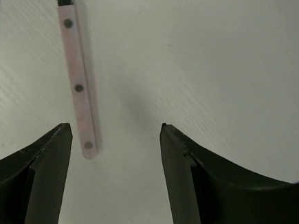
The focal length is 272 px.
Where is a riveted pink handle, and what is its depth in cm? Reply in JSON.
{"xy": [77, 82], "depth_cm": 20.2}
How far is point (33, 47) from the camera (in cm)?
19.7
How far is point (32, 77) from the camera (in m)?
0.202
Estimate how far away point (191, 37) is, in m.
0.197
